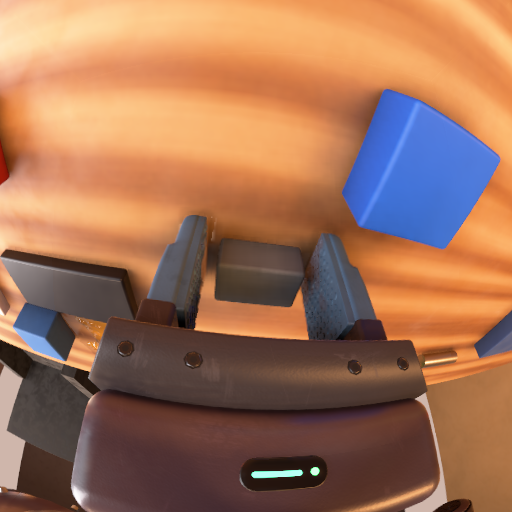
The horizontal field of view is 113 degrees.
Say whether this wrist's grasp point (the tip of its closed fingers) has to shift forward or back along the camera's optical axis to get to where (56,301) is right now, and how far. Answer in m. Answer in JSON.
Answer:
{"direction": "forward", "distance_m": 0.019}

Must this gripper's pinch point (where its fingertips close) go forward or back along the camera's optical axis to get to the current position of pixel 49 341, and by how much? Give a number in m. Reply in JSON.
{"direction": "forward", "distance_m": 0.028}

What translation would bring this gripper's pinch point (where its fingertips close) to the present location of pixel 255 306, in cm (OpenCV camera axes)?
(-0.2, 3.3, 3.1)

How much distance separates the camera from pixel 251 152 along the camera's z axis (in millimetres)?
96

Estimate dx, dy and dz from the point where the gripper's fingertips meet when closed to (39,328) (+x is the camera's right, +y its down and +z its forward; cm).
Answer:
(-18.4, 6.2, 2.8)

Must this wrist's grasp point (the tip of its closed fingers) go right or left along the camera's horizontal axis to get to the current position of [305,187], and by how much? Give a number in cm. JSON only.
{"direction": "right", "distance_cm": 1.9}

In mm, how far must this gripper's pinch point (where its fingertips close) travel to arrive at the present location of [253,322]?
64

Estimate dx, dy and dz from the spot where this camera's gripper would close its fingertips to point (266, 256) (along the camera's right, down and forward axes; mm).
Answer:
(3, 1, -13)

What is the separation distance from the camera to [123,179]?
10.1 cm

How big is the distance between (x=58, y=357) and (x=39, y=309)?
48mm

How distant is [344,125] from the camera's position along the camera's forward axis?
8.7 centimetres

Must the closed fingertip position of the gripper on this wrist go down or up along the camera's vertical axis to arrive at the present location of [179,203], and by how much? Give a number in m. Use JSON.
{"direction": "up", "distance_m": 0.022}

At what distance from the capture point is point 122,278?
0.133 meters

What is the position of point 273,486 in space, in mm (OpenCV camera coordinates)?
(4, 47, 38)

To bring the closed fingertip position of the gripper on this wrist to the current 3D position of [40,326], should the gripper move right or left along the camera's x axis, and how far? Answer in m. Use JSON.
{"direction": "left", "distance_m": 0.184}

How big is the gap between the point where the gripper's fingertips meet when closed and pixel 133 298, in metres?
0.088

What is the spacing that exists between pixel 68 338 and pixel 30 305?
0.048 metres

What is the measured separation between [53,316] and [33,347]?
5.3 centimetres

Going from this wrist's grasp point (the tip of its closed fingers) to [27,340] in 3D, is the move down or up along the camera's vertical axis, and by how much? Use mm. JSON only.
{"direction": "down", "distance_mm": 79}

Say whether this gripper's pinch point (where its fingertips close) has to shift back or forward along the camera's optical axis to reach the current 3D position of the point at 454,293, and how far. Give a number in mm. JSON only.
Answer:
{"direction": "forward", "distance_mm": 28}
